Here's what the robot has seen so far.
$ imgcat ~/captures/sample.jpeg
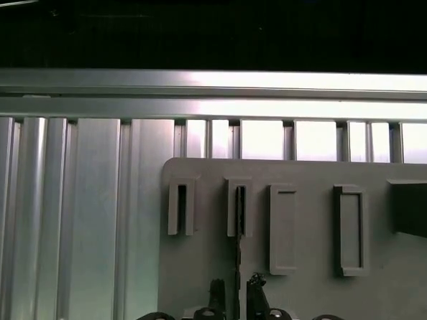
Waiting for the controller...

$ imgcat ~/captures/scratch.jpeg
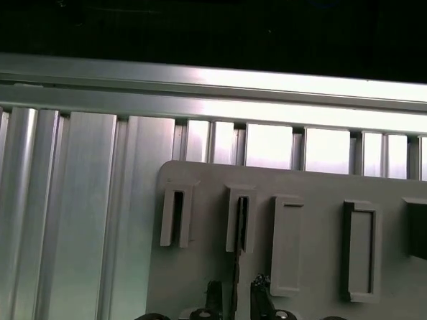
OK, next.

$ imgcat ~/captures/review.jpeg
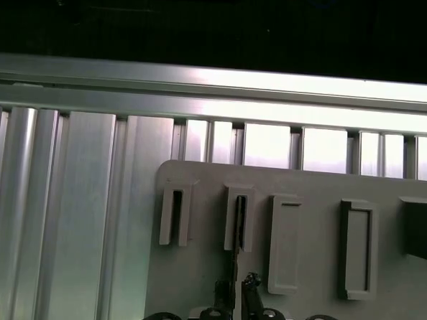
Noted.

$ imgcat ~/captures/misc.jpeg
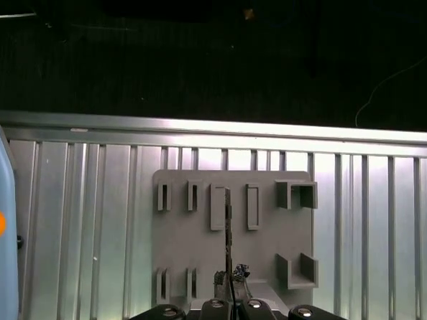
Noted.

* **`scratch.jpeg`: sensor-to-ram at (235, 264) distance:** 0.167 metres
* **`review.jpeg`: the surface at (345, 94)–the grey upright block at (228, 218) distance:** 0.118 metres
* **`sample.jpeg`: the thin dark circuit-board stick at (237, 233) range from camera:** 0.174 metres
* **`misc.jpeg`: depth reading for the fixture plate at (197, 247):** 0.359 metres
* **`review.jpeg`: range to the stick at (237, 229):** 0.163 metres
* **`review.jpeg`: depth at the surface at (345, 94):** 0.196 metres
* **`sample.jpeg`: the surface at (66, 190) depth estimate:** 0.200 metres
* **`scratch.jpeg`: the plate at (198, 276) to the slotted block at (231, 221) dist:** 0.045 metres
